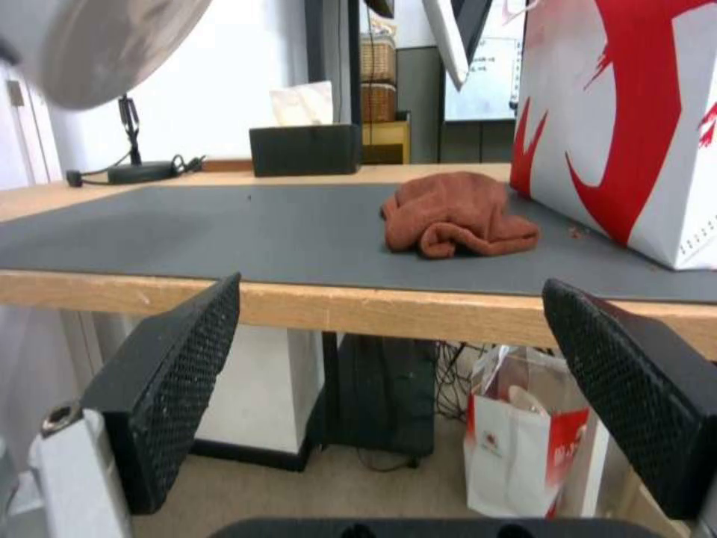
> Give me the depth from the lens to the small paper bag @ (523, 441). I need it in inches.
approx. 38.6 inches
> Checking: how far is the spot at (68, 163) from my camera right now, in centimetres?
approx. 123.1 centimetres
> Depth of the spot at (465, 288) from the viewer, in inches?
approx. 11.7 inches
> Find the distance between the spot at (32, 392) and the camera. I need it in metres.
approx. 0.986 metres
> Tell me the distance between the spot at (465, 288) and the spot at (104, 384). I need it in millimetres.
approx. 263 millimetres
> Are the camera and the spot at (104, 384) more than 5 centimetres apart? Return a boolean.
true
